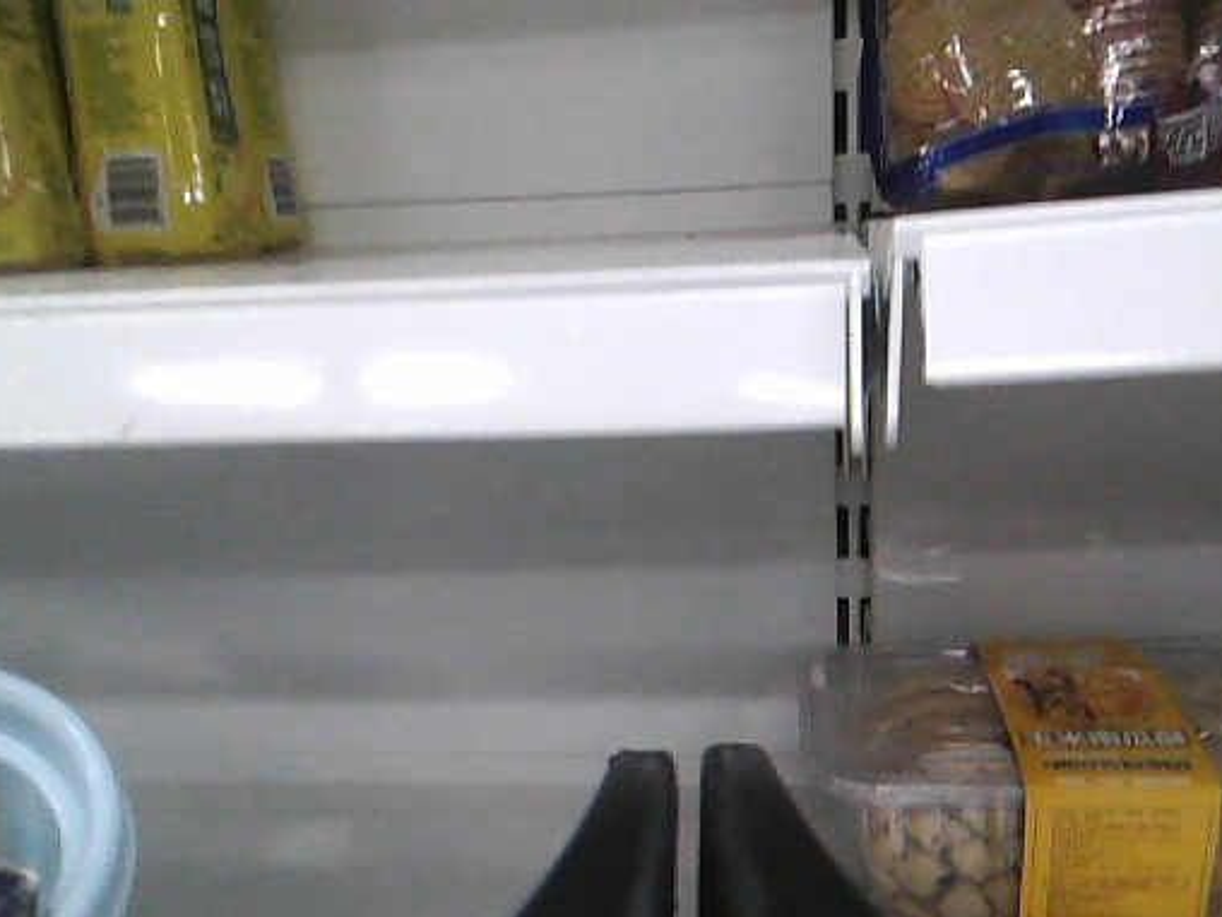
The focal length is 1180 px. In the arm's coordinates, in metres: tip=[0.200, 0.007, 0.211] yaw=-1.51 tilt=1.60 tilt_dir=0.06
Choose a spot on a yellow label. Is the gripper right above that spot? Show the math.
Yellow label: pixel (1069, 797)
Going straight down, the gripper lands: below the picture
Error right in the picture ≈ 0.140 m
Error up in the picture ≈ 0.291 m
Picture right, in the arm's axes = (cos(yaw), sin(yaw)) = (cos(-1.51), sin(-1.51)) = (0.061, -0.998)
Picture up, in the arm's axes = (-sin(yaw), cos(yaw)) = (0.998, 0.061)
Move = error right × picture right + error up × picture up = 0.140 × (0.061, -0.998) + 0.291 × (0.998, 0.061) = (0.299, -0.122) m
New position = tip + move = (0.200, 0.007) + (0.299, -0.122) = (0.499, -0.115) m
Distance to move = √(0.299² + (-0.122)²) = 0.323 m
Lined up (within 0.02 m)? 0.323 ≥ 0.02, so no
